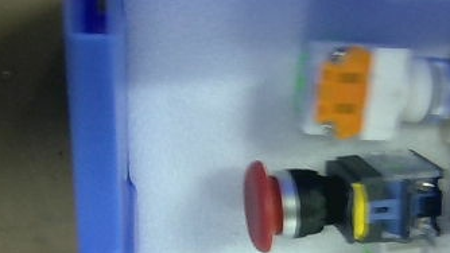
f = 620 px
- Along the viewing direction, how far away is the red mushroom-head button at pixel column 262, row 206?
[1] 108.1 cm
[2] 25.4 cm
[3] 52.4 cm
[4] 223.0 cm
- 2
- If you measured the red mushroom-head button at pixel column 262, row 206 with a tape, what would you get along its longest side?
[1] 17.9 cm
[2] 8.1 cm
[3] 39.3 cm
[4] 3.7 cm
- 4
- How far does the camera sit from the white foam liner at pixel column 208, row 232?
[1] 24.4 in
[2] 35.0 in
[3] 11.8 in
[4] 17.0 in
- 3
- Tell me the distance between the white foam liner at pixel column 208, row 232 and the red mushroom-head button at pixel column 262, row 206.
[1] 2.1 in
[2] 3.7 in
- 1
